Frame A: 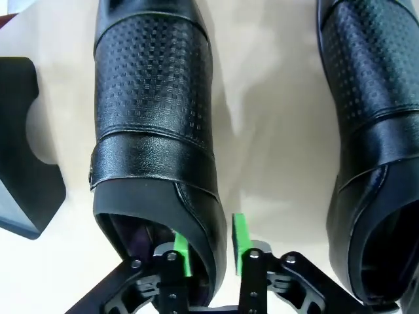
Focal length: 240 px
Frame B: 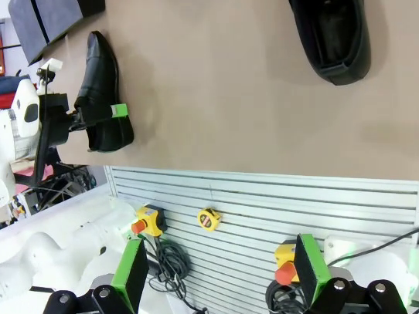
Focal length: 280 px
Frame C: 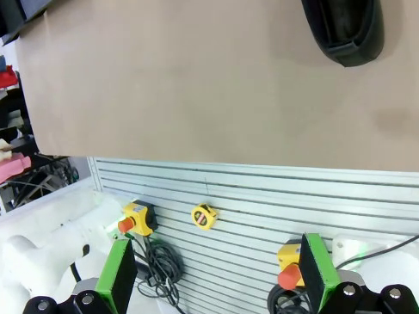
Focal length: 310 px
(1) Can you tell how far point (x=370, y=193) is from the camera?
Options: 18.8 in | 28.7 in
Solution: 18.8 in
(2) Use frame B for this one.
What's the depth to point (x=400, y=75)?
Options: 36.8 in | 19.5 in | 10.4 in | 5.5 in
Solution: 10.4 in
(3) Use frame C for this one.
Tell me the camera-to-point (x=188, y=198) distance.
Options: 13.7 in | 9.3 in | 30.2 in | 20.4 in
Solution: 30.2 in
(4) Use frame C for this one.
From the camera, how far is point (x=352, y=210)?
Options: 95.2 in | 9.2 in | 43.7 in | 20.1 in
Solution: 20.1 in
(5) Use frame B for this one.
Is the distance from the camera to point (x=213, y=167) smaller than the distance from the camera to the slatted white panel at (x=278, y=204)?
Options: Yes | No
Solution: Yes
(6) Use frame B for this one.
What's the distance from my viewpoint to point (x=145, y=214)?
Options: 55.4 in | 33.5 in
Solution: 33.5 in
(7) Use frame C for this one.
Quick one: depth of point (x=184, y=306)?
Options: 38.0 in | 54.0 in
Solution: 38.0 in
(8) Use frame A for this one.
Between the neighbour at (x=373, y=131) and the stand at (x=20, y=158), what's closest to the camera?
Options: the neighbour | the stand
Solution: the neighbour
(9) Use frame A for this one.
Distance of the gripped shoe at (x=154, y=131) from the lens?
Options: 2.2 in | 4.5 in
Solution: 4.5 in
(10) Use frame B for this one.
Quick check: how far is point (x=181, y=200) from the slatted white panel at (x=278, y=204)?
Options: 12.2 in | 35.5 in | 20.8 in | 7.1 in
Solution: 12.2 in
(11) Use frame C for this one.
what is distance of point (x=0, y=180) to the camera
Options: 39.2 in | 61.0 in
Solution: 61.0 in
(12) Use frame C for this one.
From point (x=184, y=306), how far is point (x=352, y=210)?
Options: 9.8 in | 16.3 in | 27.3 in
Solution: 27.3 in
